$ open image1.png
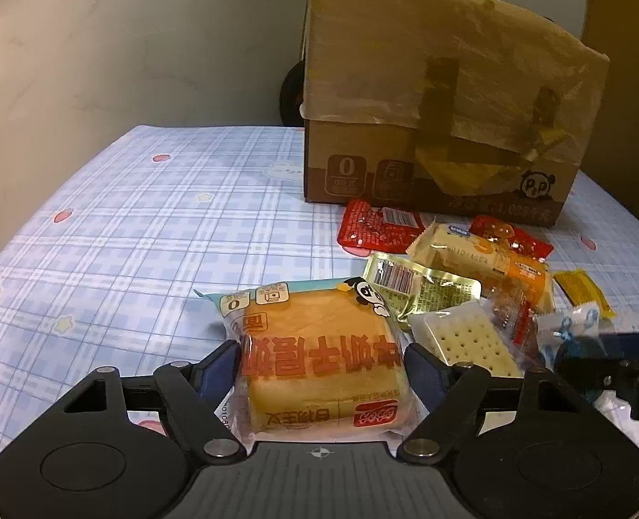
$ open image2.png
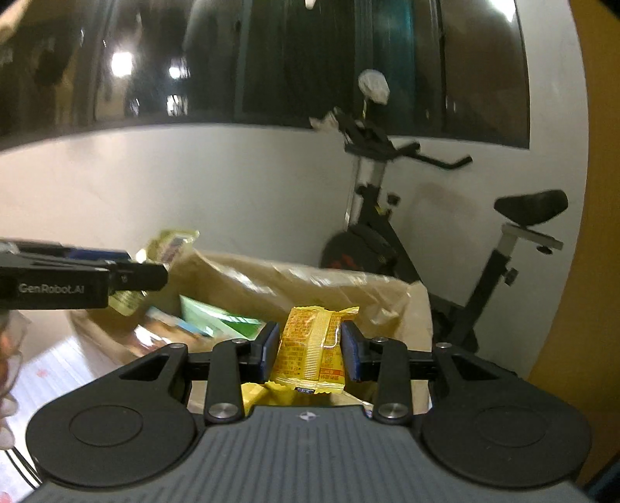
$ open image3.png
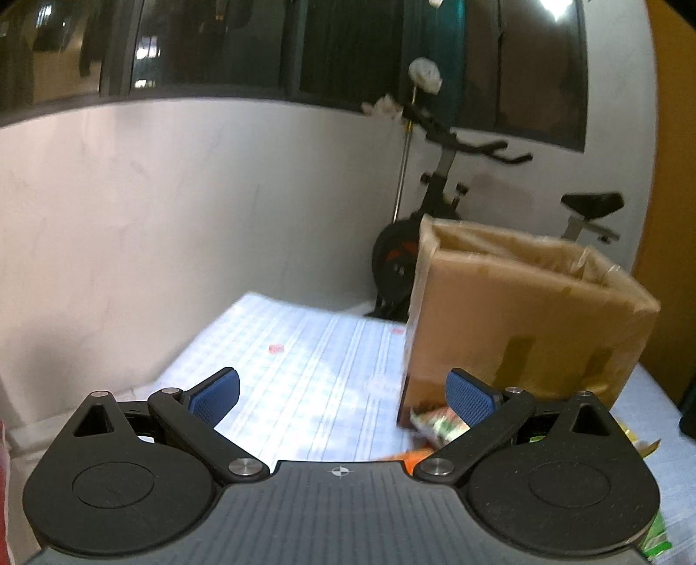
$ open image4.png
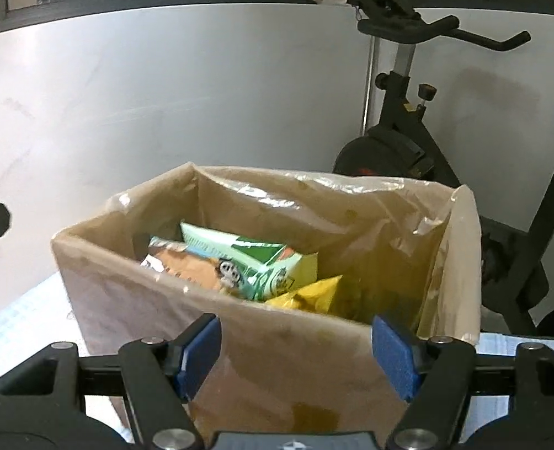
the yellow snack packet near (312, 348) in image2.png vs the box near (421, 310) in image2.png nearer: The yellow snack packet.
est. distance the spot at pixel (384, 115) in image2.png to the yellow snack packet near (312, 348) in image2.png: 1589 mm.
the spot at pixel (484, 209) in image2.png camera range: 956 mm.
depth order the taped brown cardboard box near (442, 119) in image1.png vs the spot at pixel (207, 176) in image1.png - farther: The spot at pixel (207, 176) in image1.png.
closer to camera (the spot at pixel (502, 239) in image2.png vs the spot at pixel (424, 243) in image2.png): The spot at pixel (502, 239) in image2.png.
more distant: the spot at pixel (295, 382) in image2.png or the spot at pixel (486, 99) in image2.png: The spot at pixel (486, 99) in image2.png.
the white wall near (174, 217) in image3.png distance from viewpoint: 957 mm.
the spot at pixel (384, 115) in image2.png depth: 1422 mm.
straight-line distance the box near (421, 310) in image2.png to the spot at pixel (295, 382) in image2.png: 148 mm.
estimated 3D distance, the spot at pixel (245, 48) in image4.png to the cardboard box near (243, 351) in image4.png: 1207 mm.
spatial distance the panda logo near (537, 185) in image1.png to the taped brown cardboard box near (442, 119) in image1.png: 131 mm.
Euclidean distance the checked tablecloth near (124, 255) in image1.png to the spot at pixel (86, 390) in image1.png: 213 mm.
